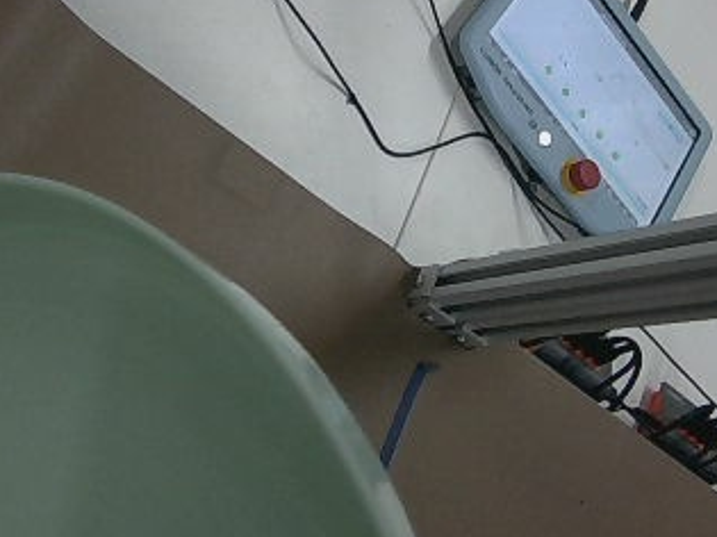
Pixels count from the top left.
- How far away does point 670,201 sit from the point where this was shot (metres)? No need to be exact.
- Point 670,201 sits about 1.06 m away.
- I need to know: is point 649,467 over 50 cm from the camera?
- yes
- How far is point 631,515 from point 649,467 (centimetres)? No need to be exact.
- It comes to 4 cm.
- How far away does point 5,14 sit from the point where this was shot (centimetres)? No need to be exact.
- Estimated at 59 cm.
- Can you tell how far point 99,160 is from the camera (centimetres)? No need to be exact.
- The depth is 61 cm.
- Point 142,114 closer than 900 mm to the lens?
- yes
